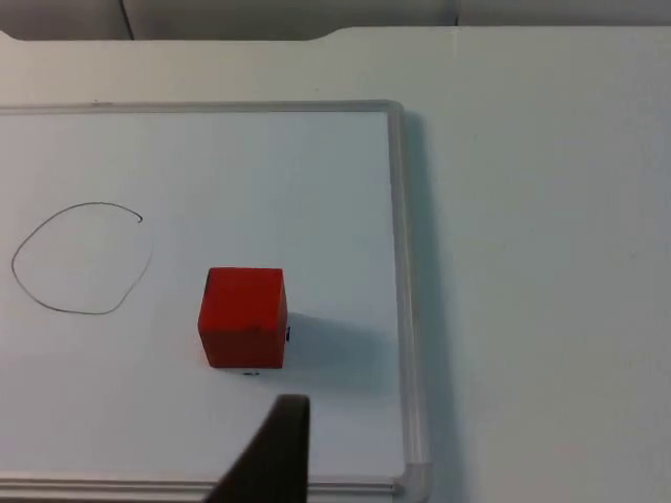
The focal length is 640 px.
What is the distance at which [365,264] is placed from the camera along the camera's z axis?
0.49 metres

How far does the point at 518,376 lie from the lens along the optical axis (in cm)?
43.0

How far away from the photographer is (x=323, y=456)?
0.39 meters

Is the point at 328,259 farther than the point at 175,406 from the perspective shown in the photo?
Yes

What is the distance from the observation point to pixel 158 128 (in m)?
0.61

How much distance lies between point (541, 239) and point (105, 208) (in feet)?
1.18

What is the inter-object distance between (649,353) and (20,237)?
482mm

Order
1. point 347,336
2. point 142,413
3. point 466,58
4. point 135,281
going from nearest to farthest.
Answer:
point 142,413
point 347,336
point 135,281
point 466,58

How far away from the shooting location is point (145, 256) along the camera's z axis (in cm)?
50.2

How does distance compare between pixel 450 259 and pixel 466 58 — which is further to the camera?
pixel 466 58

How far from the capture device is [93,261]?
1.642 feet

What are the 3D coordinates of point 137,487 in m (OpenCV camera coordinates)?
(-0.117, 0.130, 0.383)

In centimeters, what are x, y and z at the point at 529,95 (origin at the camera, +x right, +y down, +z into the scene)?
(19.4, -17.3, 63.9)

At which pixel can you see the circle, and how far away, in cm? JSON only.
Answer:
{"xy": [79, 259], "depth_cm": 50.2}

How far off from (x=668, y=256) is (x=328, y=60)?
396 millimetres

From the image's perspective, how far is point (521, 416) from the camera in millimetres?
411

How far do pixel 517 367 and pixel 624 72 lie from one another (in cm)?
39.0

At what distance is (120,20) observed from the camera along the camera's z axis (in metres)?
0.79
